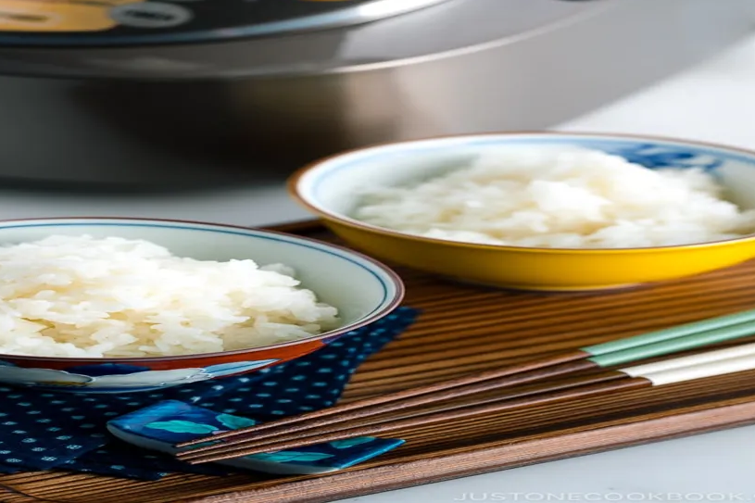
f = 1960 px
i need the depth for the blue ceramic chopstick rest seen at (208, 421)
In meters, please. No need to be exact. Digits only. 0.36
i need the depth for the bowl of white rice seen at (95, 298)
In meters, please. No need to be exact. Digits only. 0.38
i need the depth for the point at (597, 282)
In meters, please. No need to be exact. Digits only. 0.44
